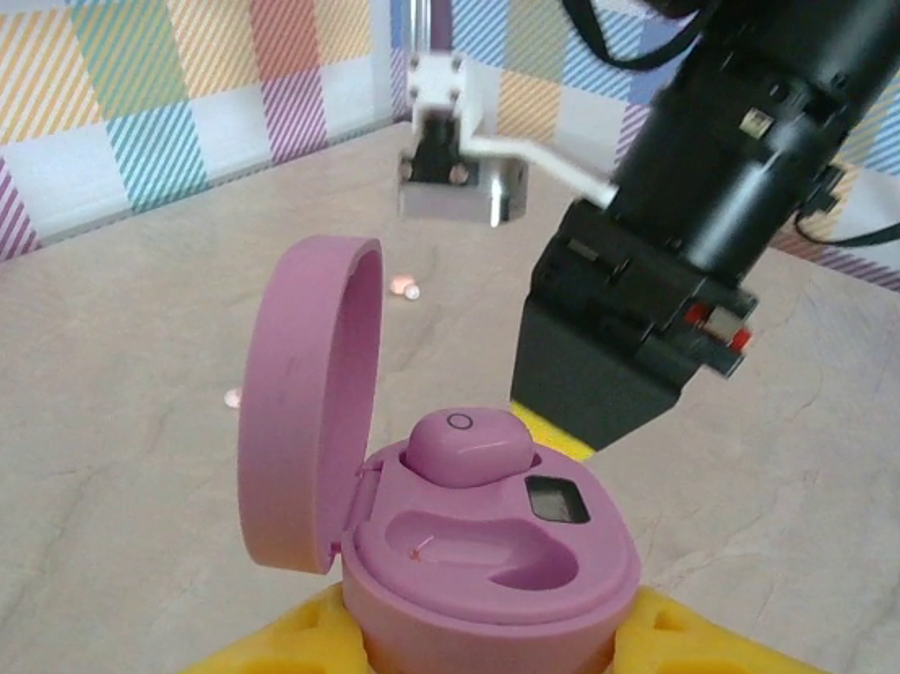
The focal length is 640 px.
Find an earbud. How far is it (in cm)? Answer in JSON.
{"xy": [458, 447], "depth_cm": 9.7}
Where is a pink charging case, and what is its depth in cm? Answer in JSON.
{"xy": [473, 626], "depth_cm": 6.7}
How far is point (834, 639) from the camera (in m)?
0.323
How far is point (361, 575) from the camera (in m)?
0.074
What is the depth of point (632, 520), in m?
0.370
